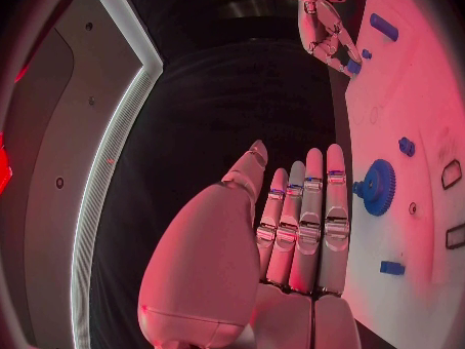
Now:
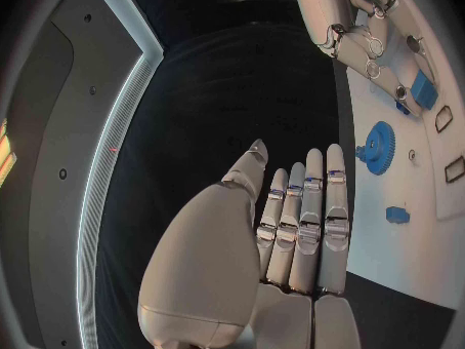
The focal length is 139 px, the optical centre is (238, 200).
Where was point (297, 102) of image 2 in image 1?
[295, 122]
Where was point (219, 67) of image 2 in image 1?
[218, 83]
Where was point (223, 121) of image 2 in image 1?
[220, 140]
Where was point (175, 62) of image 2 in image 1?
[175, 76]
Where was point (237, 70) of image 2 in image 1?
[235, 87]
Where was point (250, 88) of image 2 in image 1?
[248, 107]
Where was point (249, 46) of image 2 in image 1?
[248, 63]
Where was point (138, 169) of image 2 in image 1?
[135, 183]
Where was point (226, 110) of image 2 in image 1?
[224, 129]
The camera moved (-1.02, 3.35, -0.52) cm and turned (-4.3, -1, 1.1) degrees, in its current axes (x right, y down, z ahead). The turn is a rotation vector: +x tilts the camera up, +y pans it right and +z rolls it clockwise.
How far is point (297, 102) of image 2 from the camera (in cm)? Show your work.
Match in image 1: (295, 122)
Lens distortion: too large to triangulate
Depth by eye ~ 58.8 cm
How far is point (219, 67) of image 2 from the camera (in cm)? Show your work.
Match in image 1: (218, 83)
Lens distortion: too large to triangulate
Depth by eye ~ 82.4 cm
